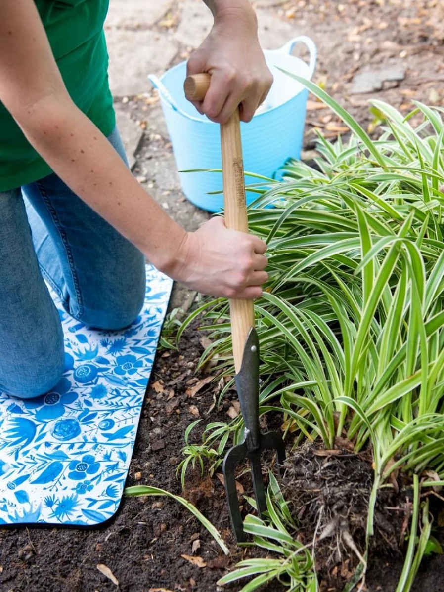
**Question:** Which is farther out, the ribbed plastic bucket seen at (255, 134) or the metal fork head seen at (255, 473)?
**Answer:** The ribbed plastic bucket is further.

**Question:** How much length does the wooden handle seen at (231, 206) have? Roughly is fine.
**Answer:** It comes to about 37 centimetres.

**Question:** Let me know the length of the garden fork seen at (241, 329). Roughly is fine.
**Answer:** It's 59 centimetres long.

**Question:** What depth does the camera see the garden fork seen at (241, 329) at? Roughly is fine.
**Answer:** Approximately 117 centimetres.

